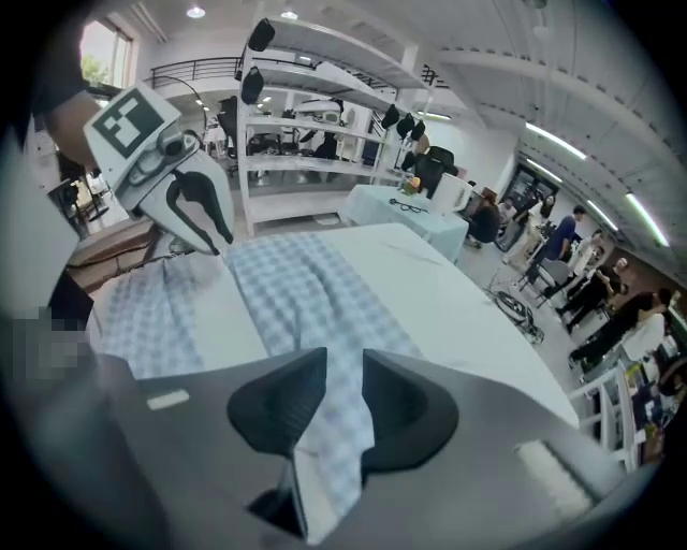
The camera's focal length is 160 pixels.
| the point at 306,312 z-depth | 189 millimetres |
| depth to the point at 231,216 | 156 millimetres |
| farther from camera (the point at 281,203 vs the point at 234,287) | The point at 281,203 |
| the point at 273,260 z-depth | 241 millimetres |
| the point at 239,279 camera range | 202 millimetres |
| the point at 396,300 z-depth | 232 millimetres |
